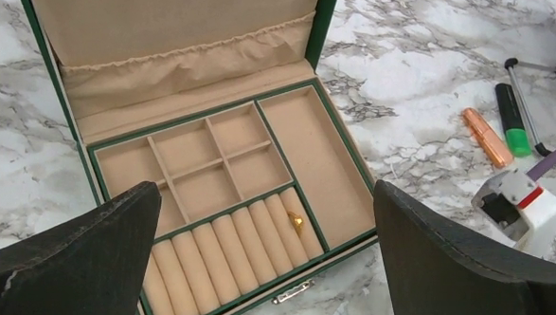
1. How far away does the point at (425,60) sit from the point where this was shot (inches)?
approximately 21 inches
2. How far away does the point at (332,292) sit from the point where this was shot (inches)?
approximately 15 inches
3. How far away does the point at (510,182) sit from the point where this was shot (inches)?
approximately 11 inches
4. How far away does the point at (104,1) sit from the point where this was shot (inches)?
approximately 10 inches
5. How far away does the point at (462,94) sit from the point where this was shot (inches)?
approximately 21 inches
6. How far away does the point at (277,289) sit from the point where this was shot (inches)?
approximately 13 inches
